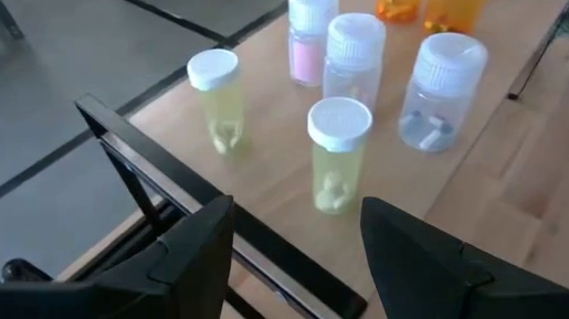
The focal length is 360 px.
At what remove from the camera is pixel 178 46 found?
2.17 metres

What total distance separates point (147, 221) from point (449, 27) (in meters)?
0.32

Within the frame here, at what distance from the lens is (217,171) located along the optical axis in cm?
21.5

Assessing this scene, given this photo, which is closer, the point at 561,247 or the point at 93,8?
the point at 561,247

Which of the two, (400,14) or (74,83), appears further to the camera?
(74,83)

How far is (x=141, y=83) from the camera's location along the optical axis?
1939 millimetres

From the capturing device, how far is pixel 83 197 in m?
1.46

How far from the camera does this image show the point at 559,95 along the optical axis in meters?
0.45

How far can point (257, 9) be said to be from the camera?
2.42 m

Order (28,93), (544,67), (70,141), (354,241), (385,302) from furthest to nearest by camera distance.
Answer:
1. (28,93)
2. (70,141)
3. (544,67)
4. (354,241)
5. (385,302)

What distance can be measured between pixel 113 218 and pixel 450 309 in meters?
1.52

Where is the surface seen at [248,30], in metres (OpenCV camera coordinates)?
(-0.237, -0.830, 2.272)

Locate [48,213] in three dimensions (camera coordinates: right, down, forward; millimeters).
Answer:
(-964, 221, 1417)

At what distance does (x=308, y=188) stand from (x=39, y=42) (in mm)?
2794

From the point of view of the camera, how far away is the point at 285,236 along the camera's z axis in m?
0.18

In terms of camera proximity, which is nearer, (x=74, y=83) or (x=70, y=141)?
(x=70, y=141)

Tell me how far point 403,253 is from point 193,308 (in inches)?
1.83

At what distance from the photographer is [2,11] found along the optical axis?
233.6cm

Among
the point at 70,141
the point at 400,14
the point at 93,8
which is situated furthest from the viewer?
the point at 93,8

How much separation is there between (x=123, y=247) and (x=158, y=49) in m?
2.08

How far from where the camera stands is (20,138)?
67.20 inches

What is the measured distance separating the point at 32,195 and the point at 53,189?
0.289 feet

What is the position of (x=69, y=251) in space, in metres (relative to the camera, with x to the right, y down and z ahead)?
(-0.808, 0.343, 1.309)
